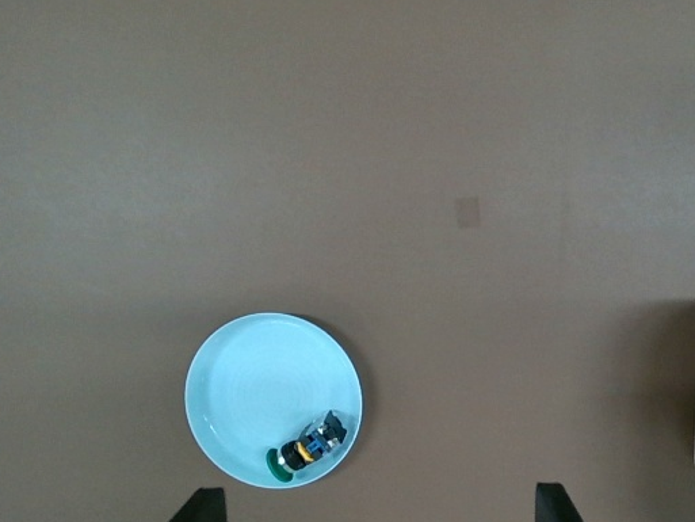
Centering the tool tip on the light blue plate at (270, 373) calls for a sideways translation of 0.14 m to the left.
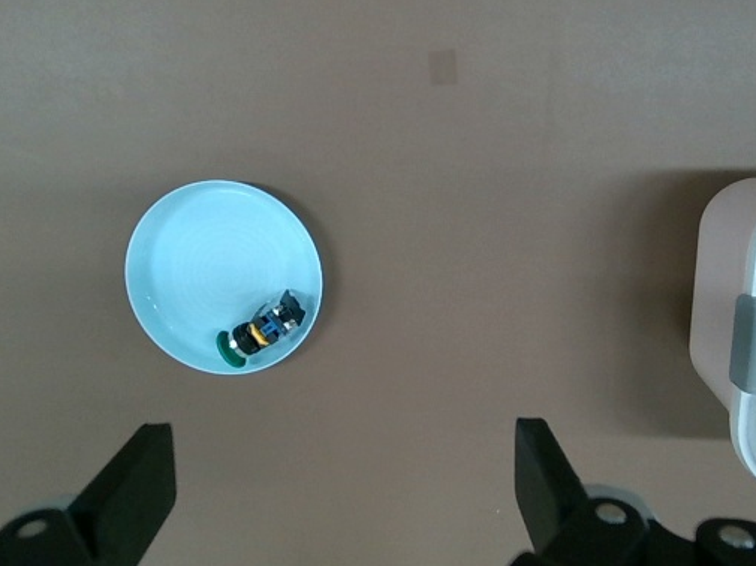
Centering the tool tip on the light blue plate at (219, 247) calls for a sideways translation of 0.15 m to the left.
